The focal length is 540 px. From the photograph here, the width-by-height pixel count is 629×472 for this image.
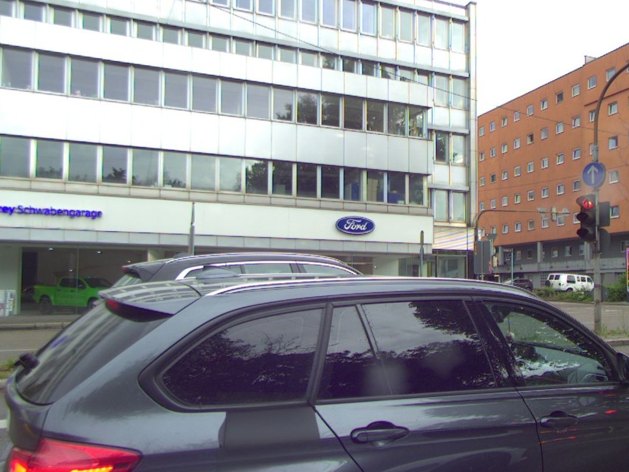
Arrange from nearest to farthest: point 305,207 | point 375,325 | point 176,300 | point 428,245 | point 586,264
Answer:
point 176,300 < point 375,325 < point 305,207 < point 428,245 < point 586,264

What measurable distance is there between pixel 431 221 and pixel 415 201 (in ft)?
14.1

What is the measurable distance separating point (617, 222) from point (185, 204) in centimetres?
5478

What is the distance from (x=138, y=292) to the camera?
2.14 metres

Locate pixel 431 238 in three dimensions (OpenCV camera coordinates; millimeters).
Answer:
(6304, 138, 28704)

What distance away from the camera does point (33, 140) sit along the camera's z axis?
909 inches

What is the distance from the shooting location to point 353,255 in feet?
111

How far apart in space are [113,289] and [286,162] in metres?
25.9

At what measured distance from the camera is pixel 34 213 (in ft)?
74.3

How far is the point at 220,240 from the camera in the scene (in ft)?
82.2

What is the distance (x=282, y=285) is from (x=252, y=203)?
23.6 meters

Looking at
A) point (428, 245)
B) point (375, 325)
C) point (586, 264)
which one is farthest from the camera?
point (586, 264)

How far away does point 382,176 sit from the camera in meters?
28.3

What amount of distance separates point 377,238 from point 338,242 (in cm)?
218

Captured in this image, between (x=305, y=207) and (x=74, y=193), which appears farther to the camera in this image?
(x=305, y=207)

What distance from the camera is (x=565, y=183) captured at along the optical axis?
68.9 m

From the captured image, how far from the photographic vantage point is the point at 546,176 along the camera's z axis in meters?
72.2

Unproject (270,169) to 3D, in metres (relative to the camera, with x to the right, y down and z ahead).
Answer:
(-2.07, -3.04, 26.39)

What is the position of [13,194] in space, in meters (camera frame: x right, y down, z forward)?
(-12.02, -1.57, 22.42)

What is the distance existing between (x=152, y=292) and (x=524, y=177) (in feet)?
265

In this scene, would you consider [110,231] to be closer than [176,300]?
No

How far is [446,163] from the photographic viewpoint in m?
33.8

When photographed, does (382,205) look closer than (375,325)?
No
